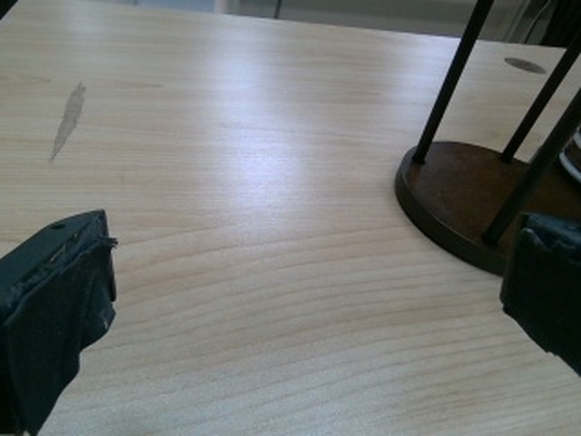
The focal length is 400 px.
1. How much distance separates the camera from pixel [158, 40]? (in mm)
~337mm
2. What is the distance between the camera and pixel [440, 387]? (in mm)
~139mm
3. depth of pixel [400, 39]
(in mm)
~478mm
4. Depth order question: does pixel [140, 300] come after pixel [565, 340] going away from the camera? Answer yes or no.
yes
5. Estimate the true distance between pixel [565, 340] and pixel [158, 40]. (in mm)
~356mm
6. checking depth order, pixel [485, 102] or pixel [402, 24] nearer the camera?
pixel [485, 102]
